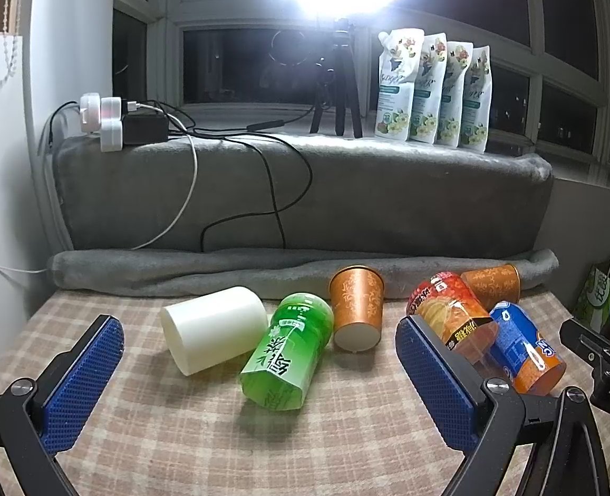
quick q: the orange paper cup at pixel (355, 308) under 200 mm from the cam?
No.
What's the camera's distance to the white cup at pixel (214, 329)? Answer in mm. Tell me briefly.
Close to 280 mm.
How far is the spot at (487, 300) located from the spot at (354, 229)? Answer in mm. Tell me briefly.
Best guess: 211 mm.
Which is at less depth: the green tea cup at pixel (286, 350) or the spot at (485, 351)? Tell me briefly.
That would be the green tea cup at pixel (286, 350).
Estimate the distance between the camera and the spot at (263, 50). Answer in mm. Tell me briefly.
Close to 961 mm.
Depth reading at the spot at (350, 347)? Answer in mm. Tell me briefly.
It's 341 mm away.
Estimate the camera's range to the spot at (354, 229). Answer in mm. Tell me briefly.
438 mm or so.
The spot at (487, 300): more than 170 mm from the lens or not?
Yes.
